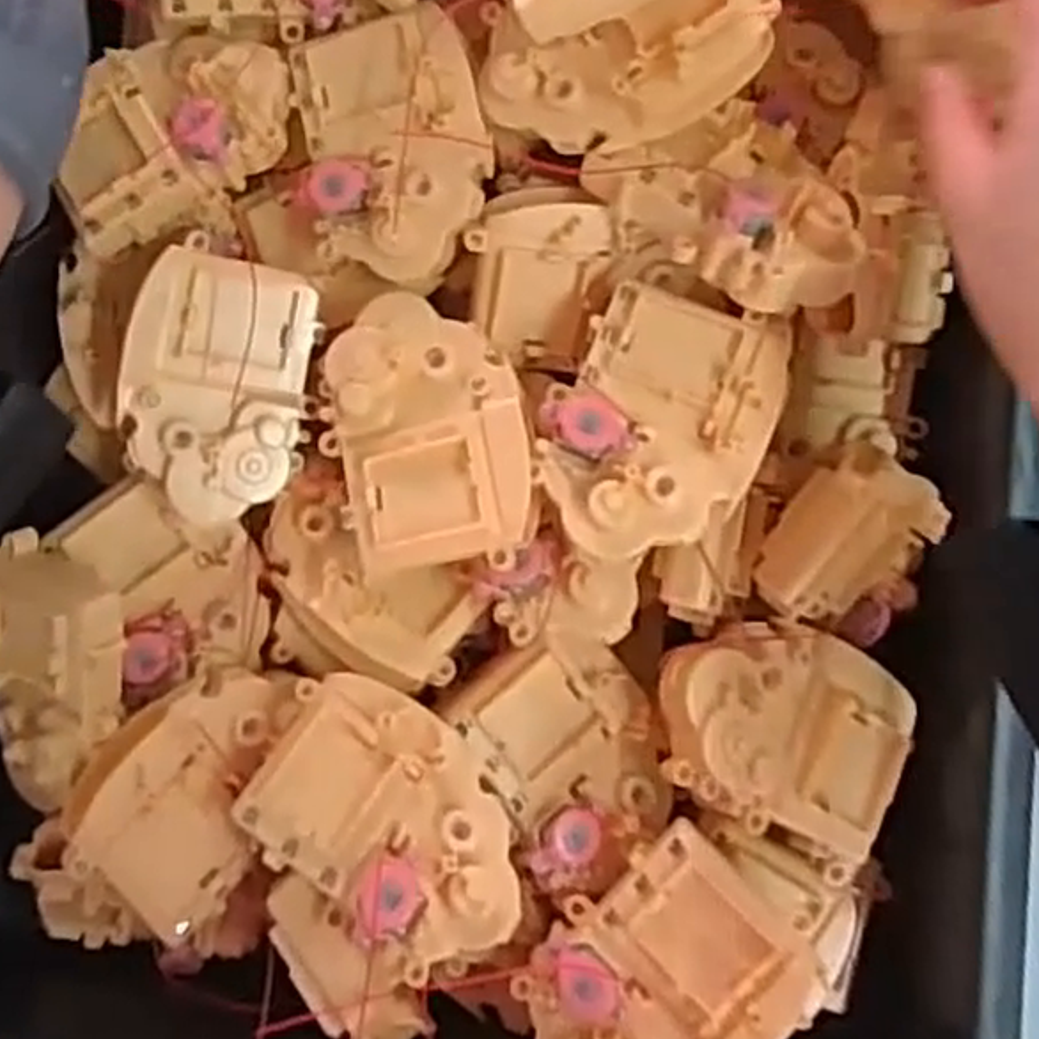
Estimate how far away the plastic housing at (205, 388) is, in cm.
43.5
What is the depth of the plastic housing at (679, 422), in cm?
40.4
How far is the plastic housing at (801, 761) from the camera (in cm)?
43.0
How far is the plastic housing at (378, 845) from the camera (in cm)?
40.3
